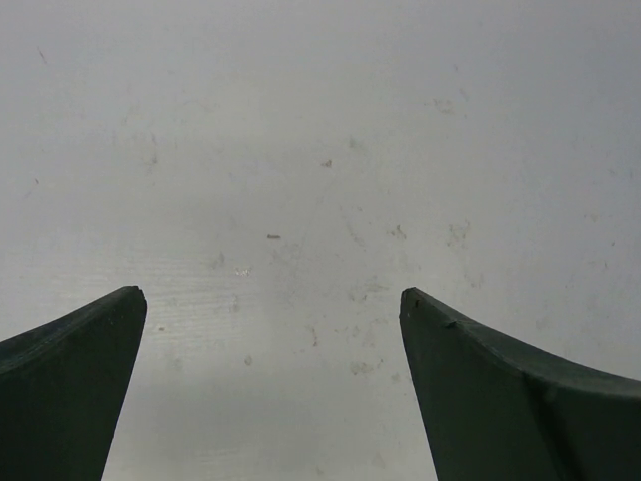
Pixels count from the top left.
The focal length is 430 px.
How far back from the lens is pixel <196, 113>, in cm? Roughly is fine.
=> 39
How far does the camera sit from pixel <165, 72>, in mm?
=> 394
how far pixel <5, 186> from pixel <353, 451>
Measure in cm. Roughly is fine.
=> 36
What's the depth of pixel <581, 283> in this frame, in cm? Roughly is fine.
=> 49
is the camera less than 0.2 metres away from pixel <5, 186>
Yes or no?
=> no
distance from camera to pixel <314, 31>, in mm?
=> 457
